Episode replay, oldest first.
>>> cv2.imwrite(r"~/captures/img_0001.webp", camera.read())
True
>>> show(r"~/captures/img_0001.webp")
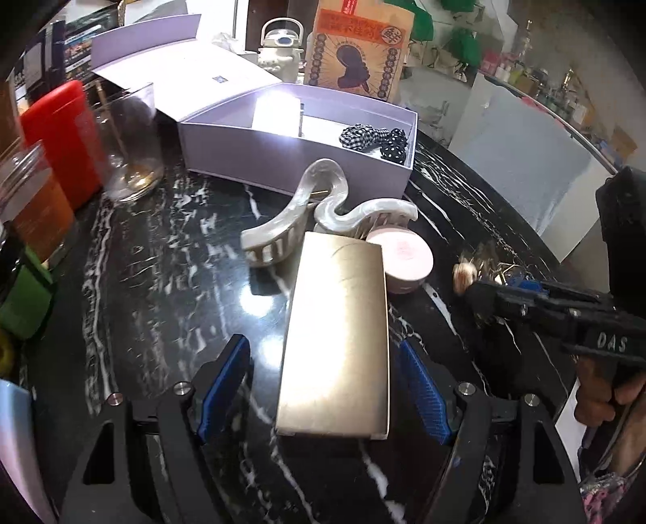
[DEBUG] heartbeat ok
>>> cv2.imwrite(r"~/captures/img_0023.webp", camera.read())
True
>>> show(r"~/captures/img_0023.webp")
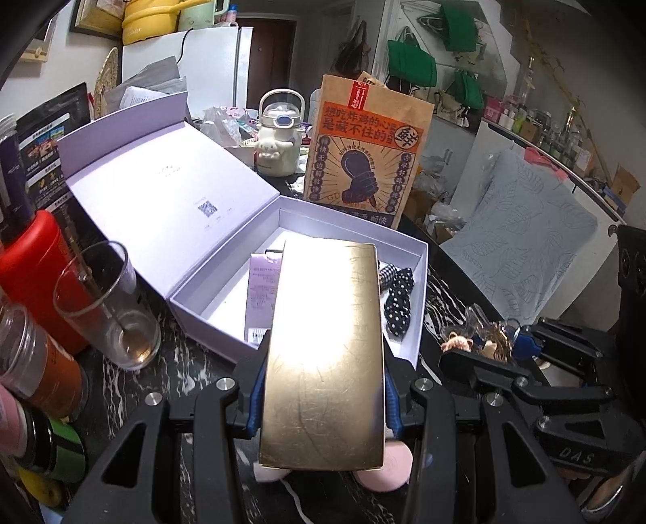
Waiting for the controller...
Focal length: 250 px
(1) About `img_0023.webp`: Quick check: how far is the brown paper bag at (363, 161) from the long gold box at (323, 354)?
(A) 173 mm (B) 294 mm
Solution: (B) 294 mm
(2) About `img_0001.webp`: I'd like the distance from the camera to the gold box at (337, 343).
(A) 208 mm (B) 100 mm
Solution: (B) 100 mm
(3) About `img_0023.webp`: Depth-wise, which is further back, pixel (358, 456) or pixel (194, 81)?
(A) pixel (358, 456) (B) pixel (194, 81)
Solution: (B) pixel (194, 81)
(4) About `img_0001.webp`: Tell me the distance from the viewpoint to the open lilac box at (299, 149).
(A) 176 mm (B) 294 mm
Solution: (A) 176 mm
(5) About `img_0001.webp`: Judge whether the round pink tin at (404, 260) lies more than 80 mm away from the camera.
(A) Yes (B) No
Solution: (A) Yes
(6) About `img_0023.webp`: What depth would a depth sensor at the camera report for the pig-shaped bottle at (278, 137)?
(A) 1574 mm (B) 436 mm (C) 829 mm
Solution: (B) 436 mm
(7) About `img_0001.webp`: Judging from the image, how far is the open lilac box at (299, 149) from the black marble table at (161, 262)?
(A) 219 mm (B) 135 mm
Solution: (B) 135 mm
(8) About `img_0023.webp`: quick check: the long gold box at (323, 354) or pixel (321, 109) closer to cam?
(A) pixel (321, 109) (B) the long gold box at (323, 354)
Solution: (B) the long gold box at (323, 354)
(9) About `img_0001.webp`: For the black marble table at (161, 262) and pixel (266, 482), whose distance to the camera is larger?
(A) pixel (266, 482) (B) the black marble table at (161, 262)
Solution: (B) the black marble table at (161, 262)
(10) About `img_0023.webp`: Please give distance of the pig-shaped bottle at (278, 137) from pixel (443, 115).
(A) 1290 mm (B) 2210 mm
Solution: (B) 2210 mm
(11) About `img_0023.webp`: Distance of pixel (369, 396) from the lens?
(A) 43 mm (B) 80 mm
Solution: (B) 80 mm
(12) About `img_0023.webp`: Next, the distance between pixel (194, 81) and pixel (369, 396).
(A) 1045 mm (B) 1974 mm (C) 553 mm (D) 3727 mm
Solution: (A) 1045 mm
